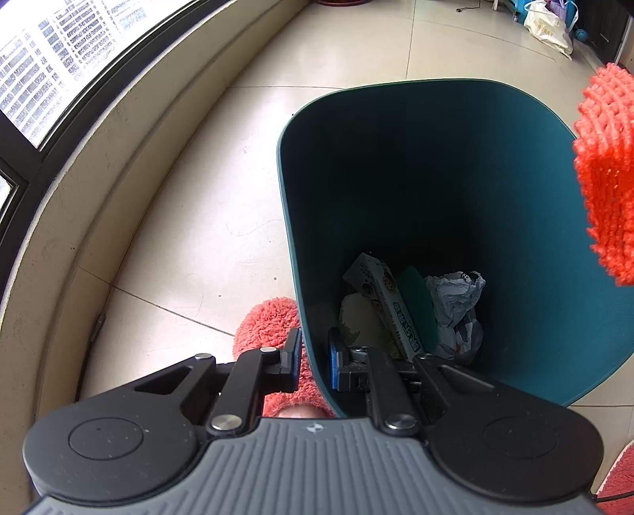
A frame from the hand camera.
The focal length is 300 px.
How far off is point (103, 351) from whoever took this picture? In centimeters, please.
44.2 cm

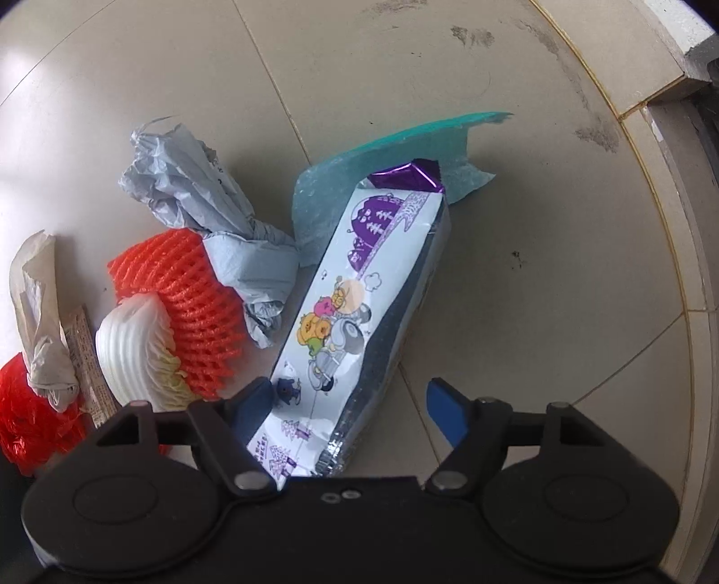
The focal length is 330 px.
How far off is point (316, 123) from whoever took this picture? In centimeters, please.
18.4 cm

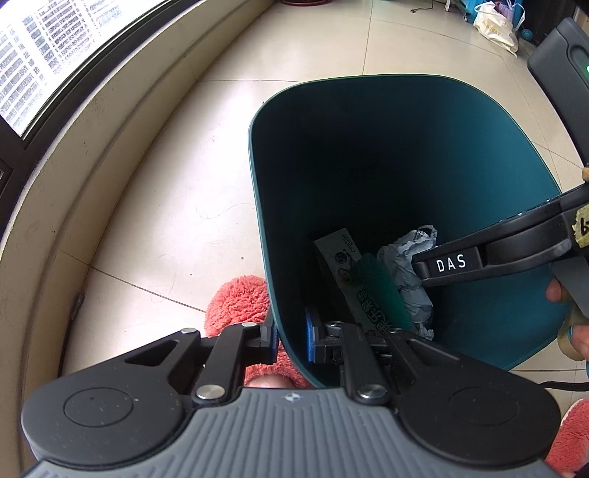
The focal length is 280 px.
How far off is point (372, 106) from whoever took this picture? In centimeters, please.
20.6 cm

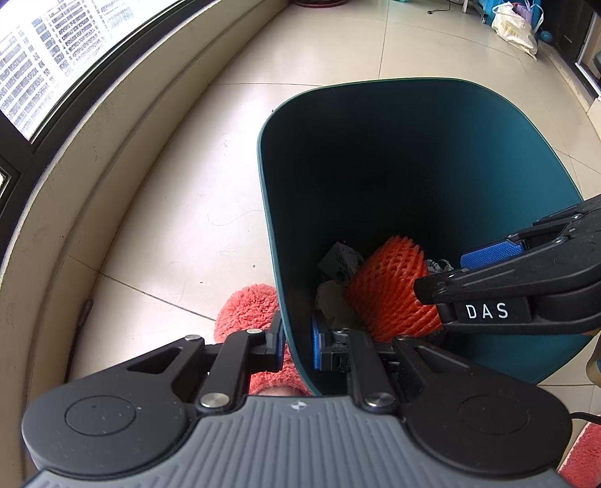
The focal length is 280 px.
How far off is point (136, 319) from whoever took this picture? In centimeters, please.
42.9 cm

